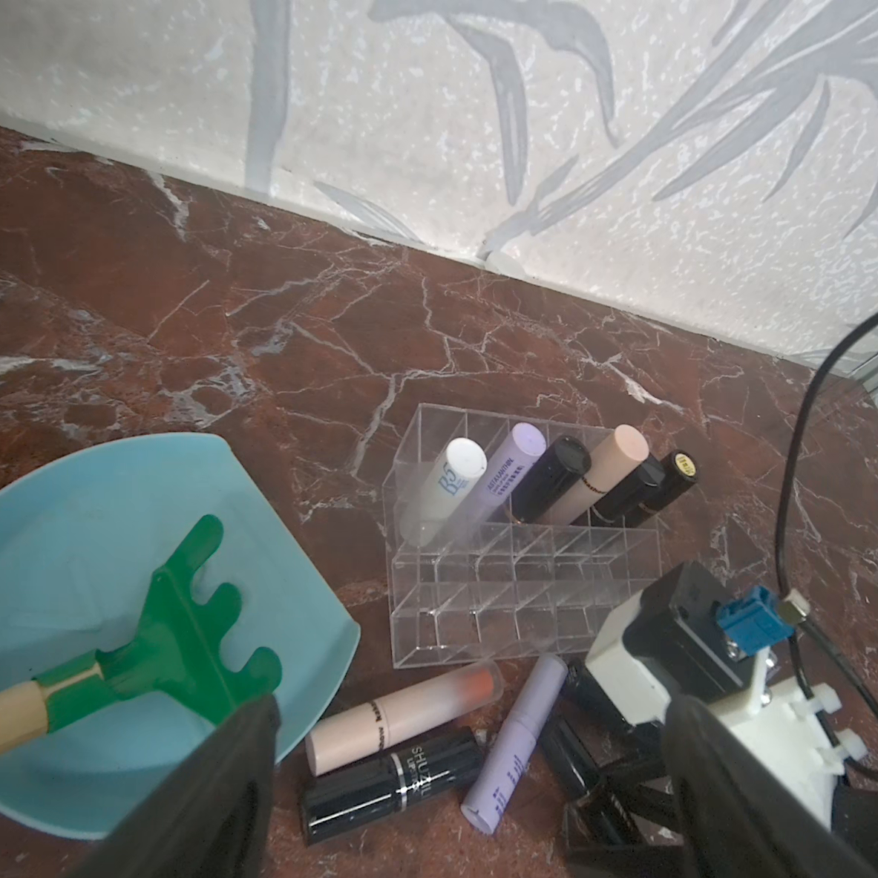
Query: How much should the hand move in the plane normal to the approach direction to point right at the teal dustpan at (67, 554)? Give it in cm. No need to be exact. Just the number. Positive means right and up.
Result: -17, -5
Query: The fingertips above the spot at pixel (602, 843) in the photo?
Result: yes
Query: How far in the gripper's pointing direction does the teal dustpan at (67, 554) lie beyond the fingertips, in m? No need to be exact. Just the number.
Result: 0.10
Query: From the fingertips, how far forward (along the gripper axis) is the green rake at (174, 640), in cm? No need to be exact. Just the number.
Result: 8
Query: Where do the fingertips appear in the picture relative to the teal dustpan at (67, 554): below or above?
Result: below
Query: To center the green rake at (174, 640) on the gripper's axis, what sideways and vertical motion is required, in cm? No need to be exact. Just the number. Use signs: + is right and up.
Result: -12, -7
